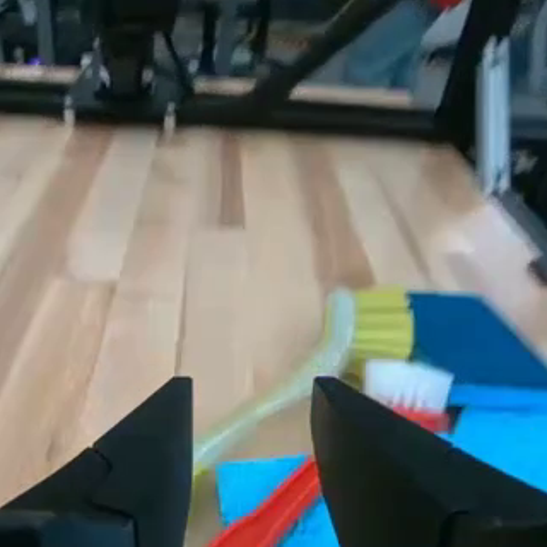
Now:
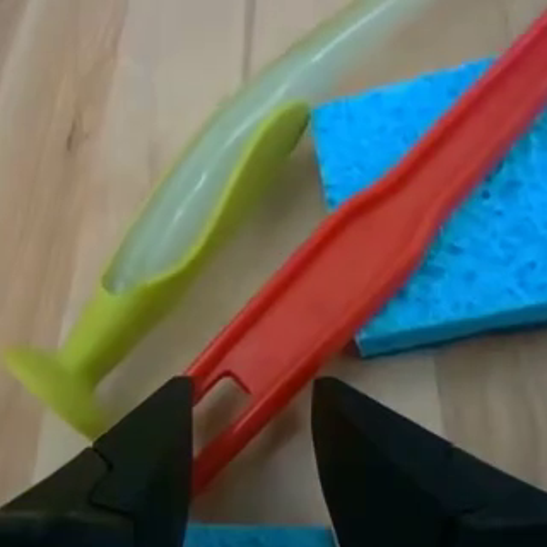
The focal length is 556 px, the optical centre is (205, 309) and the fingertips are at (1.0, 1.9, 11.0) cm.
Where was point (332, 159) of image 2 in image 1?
[226, 498]
